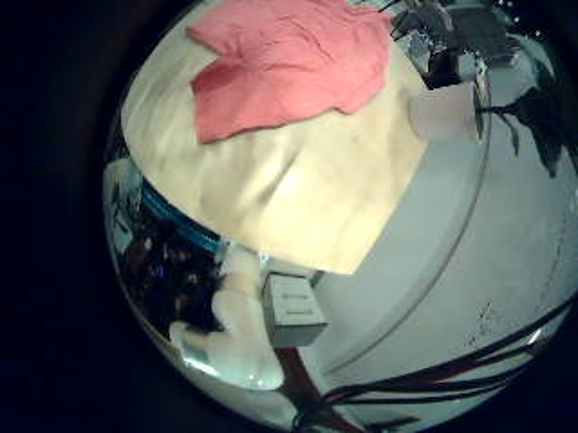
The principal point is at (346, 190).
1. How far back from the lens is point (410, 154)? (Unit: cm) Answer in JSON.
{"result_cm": 43}
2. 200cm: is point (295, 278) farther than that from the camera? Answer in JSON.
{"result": false}
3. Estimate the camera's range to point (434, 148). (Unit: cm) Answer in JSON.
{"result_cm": 94}
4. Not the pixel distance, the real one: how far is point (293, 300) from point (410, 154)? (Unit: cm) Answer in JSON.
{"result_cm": 127}
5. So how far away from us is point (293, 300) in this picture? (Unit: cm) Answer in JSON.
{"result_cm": 85}
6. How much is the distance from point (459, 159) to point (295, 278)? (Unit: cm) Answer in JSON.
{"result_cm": 167}
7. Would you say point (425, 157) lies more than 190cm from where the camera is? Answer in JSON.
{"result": false}
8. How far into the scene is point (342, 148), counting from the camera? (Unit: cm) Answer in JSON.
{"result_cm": 31}
